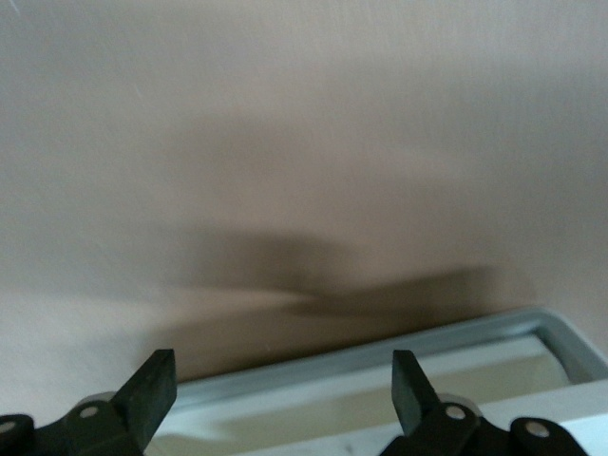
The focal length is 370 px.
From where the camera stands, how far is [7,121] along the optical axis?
0.153 meters

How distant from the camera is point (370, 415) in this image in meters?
0.209

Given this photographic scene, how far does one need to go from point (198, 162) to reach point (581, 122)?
175 mm

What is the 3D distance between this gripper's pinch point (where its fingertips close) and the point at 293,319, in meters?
0.059

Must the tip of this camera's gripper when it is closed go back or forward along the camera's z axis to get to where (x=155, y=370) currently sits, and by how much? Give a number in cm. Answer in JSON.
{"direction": "back", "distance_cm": 3.2}

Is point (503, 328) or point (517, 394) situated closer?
point (517, 394)

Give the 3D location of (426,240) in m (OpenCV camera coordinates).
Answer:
(0.063, 0.005, 0.196)

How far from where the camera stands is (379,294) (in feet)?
0.705

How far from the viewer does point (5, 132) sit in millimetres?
155

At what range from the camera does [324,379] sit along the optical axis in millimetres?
224

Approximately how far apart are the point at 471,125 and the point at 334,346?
152mm

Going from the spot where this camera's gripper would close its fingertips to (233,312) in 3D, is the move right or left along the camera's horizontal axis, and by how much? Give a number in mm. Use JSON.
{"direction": "left", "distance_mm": 33}

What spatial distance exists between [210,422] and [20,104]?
0.194m

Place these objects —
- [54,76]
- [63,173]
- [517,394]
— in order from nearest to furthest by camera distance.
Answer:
[54,76] → [63,173] → [517,394]

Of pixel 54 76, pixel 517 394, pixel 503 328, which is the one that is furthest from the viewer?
pixel 503 328

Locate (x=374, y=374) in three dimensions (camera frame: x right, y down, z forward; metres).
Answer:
(0.041, 0.085, 0.220)

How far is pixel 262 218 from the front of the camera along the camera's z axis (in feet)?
0.604

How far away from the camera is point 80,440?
0.305 feet

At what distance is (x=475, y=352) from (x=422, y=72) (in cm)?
15.9

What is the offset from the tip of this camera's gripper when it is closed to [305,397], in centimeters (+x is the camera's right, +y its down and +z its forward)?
(0.9, 3.8, 5.7)

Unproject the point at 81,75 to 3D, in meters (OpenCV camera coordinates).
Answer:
(-0.090, -0.062, 0.145)

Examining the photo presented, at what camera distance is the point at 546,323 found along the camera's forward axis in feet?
0.698

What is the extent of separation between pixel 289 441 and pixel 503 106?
210 mm

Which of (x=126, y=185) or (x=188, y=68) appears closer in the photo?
(x=188, y=68)

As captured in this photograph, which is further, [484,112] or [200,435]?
[200,435]

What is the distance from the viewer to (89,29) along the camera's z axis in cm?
13.7

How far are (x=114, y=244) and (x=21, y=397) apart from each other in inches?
6.00
